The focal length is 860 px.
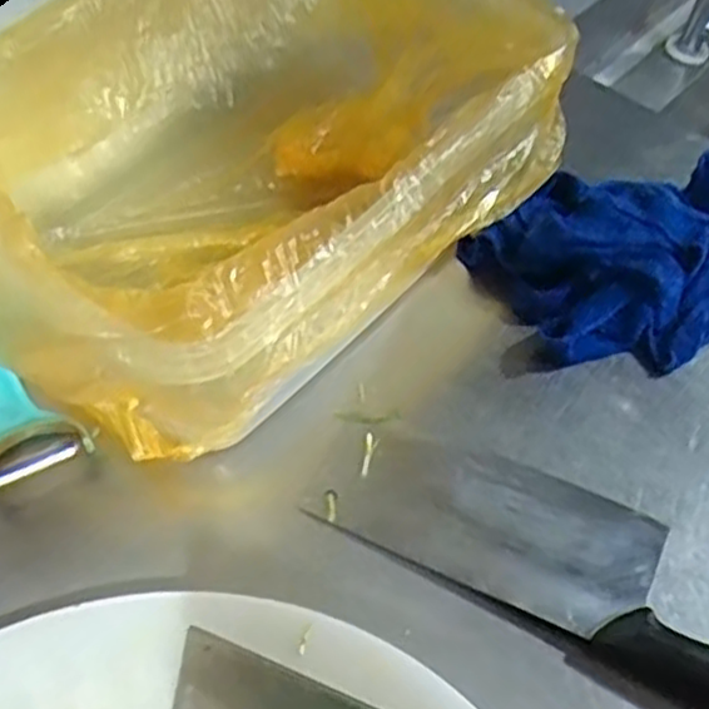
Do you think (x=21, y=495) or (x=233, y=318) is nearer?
(x=233, y=318)

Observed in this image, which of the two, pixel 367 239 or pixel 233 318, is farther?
pixel 367 239

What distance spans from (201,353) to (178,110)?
22.4cm

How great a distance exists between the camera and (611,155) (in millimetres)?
638

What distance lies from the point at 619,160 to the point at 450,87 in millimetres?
161

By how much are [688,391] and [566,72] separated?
20.1 centimetres

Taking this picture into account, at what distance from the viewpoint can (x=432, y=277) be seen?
549 millimetres

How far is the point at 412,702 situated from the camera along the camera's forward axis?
37.5cm

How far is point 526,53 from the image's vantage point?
0.501 m

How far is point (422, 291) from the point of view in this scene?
543 mm

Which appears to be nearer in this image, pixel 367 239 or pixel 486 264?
pixel 367 239

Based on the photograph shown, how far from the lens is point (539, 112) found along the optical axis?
0.500 m

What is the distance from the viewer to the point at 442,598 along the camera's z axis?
41.8 centimetres

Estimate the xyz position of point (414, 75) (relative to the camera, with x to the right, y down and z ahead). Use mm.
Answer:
(40, -182, 573)

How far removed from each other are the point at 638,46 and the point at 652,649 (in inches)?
28.54

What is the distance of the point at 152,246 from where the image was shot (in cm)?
52.0

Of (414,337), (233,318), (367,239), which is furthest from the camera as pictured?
(414,337)

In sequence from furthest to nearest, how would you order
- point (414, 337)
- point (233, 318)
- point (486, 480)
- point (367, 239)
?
point (414, 337), point (486, 480), point (367, 239), point (233, 318)

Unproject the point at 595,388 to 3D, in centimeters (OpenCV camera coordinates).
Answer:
(14.2, 2.0, 49.4)

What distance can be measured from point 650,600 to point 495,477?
0.333 feet

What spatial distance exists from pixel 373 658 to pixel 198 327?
169 millimetres

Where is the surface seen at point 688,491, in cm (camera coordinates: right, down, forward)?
(18.4, 7.5, 45.6)

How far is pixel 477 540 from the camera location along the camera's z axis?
43.2 cm
